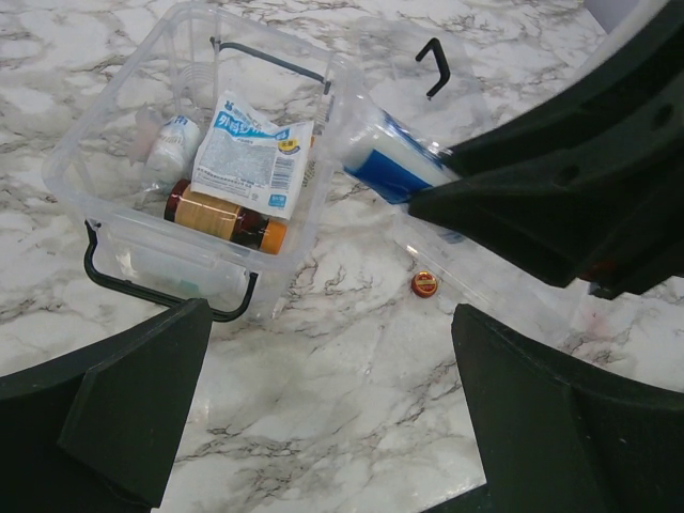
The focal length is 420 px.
Suppose a light puff of air blows the black handle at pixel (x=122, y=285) slightly toward the camera's right. Do the black handle and the white printed packet at pixel (x=250, y=162) end up closer together or further apart?
closer together
Quick one: tapping the white printed packet at pixel (x=250, y=162) to move it farther from the black handle. left or right side, as seen in the image?
left
